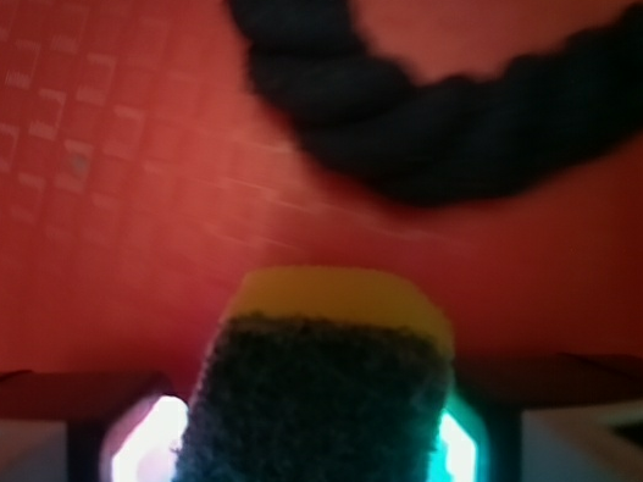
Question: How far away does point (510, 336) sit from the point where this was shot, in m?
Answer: 0.084 meters.

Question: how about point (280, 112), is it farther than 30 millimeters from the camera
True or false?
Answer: True.

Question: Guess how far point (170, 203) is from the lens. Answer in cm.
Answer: 8.5 centimeters.

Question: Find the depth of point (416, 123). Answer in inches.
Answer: 3.1 inches.

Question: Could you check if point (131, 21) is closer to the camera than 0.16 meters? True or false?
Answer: True.

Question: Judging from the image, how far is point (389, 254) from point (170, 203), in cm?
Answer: 4.8 centimeters.

